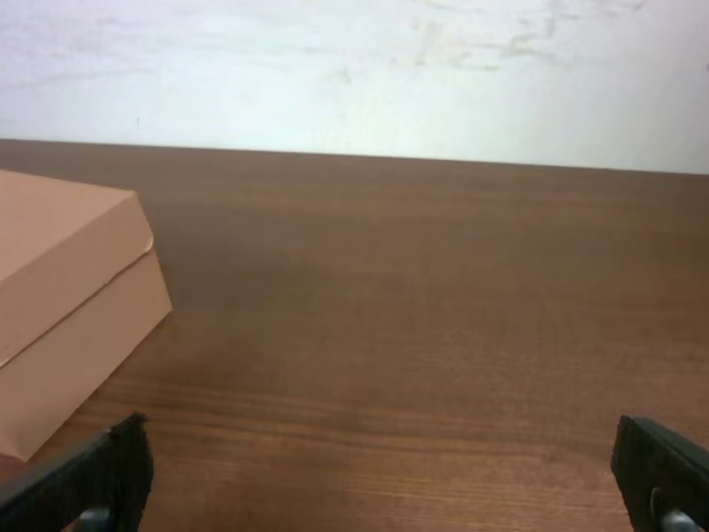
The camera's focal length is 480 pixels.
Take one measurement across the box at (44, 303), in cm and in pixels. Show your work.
Physical size ≈ 16.2 cm
Edge pixels: (44, 179), (44, 441)
Size in pixels = 441 - 179 = 262 px
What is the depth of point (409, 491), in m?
0.254
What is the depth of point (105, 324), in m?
0.299
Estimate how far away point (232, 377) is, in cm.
31.2
